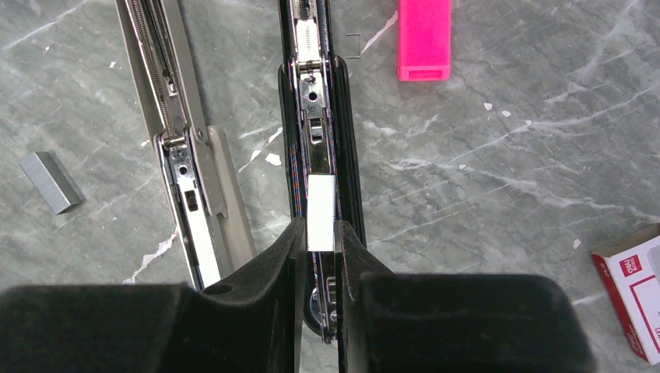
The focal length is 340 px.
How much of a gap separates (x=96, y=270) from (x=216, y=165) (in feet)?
0.337

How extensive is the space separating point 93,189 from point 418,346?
0.224 metres

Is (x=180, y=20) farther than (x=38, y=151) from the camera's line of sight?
No

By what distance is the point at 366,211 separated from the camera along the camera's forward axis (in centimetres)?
19.2

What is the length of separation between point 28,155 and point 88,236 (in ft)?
0.192

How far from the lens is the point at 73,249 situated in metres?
0.201

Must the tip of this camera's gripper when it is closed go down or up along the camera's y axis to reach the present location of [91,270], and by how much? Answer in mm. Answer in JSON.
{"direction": "down", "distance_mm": 33}

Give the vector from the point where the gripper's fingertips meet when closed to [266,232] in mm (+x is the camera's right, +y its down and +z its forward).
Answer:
(-35, 9, 46)

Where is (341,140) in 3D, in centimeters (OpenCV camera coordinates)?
(0.3, -2.2, 16.8)

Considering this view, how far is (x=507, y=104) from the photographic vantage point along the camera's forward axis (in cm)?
18.3

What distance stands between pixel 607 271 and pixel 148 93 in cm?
25.8

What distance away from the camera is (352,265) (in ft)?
0.298

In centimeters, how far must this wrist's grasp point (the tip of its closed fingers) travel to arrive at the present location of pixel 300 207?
3.2

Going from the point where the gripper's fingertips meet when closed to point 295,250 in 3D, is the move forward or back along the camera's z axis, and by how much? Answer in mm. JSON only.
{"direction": "back", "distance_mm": 44}

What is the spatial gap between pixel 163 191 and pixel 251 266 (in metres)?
0.130

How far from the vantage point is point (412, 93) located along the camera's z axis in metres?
0.184

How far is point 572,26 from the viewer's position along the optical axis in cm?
17.7

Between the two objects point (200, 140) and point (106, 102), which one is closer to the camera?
point (200, 140)

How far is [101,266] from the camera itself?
0.661 feet

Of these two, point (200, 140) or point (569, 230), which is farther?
point (569, 230)

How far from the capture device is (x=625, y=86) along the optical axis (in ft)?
0.589

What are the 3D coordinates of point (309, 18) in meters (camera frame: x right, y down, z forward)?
(-0.013, -0.079, 0.159)

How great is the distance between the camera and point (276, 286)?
7.6cm

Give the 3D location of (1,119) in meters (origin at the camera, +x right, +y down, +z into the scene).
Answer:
(-0.194, -0.038, 0.194)

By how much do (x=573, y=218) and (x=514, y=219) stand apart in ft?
0.108
